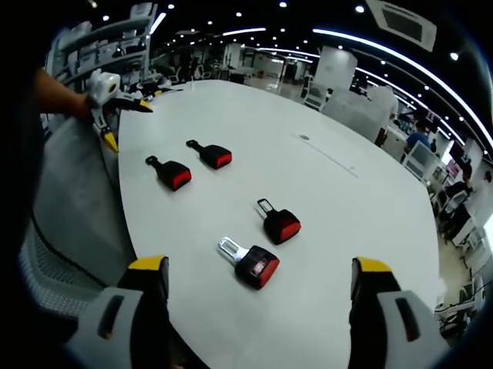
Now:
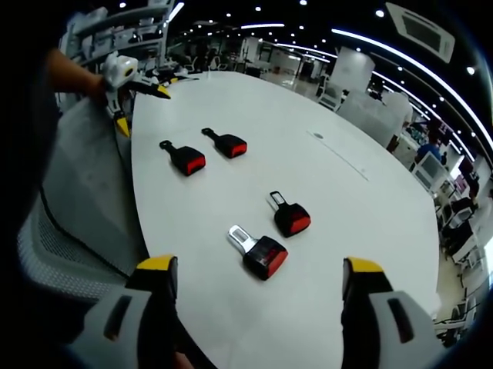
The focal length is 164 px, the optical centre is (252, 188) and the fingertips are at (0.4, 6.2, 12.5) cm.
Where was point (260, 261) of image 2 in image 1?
[252, 272]
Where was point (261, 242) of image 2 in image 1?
[251, 252]
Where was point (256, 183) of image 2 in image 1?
[244, 191]
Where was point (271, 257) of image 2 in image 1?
[262, 266]
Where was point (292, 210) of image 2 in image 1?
[281, 216]
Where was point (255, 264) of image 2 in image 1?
[247, 274]
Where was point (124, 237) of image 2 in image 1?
[117, 255]
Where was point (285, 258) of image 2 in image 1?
[277, 266]
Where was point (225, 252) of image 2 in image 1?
[216, 264]
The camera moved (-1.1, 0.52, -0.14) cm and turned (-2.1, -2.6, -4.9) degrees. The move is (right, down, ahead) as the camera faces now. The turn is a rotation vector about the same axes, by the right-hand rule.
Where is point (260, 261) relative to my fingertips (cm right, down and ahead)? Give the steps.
Match in image 1: (252, 272)
Lens distortion: small
Without the rotation = (252, 272) rotated by (2.1, 2.6, 4.9) degrees = (253, 265)
Shift in x = 253 − 260 = -7 px, too small to triangulate
Estimated depth ≈ 19.2 cm
Right of the camera ≈ 1.1 cm
Down from the camera ≈ 9.2 cm
Offset = (right, down, depth) − fingertips = (1.1, 9.2, 19.2) − (0.4, 6.2, 12.5) = (0.7, 3.0, 6.7) cm
If I closed now, would that point be between the fingertips? no
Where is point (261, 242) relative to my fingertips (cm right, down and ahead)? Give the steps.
Match in image 1: (251, 252)
Lens distortion: small
Without the rotation = (251, 252) rotated by (2.1, 2.6, 4.9) degrees = (253, 245)
Shift in x = 253 − 261 = -8 px, too small to triangulate
Estimated depth ≈ 21.2 cm
Right of the camera ≈ 1.2 cm
Down from the camera ≈ 7.3 cm
Offset = (right, down, depth) − fingertips = (1.2, 7.3, 21.2) − (0.4, 6.2, 12.5) = (0.8, 1.1, 8.7) cm
If I closed now, would that point be between the fingertips? no
